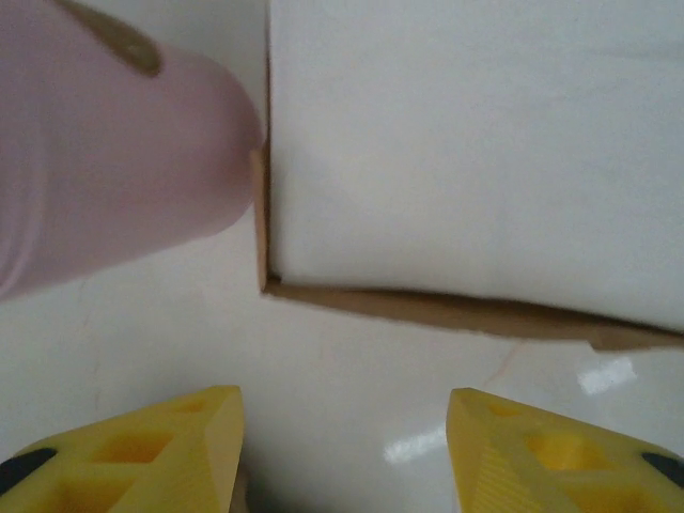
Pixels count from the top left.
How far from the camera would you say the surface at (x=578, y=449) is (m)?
0.069
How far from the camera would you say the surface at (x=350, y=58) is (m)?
0.180
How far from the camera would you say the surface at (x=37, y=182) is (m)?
0.105
